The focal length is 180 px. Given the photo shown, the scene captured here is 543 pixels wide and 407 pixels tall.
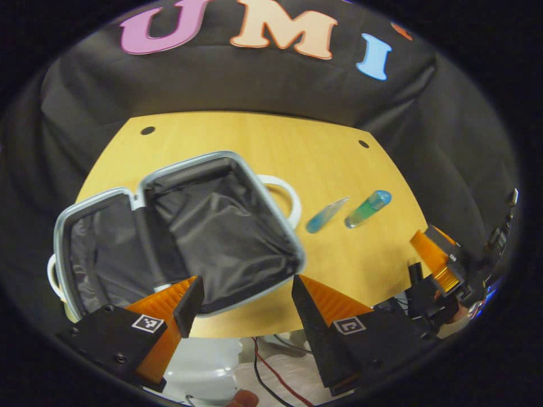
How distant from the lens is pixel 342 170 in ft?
1.741

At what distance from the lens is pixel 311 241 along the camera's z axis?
37.0 centimetres

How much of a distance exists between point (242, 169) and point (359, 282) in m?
0.379

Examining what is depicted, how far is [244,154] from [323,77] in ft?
1.469

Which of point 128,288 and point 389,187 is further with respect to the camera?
point 389,187

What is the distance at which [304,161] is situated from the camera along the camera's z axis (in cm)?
51.3

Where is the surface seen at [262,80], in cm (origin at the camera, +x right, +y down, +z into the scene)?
(-1.6, -46.7, 47.4)

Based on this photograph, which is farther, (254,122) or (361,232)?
(254,122)

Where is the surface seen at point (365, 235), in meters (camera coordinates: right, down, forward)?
(0.239, 0.089, 0.410)

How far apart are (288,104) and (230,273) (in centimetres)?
64.7

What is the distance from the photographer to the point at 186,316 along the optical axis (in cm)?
8.1

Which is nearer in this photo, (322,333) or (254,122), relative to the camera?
(322,333)

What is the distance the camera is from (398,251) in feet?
1.333

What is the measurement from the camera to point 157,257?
0.208m

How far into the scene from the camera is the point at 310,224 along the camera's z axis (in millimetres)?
367

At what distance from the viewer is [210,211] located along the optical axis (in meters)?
0.338

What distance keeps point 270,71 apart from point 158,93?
0.392 meters

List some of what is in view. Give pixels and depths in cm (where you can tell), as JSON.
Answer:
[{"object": "wooden table", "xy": [285, 141], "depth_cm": 55.1}, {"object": "white loop handle", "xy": [285, 192]}, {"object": "suitcase", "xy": [183, 237], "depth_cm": 29.6}]
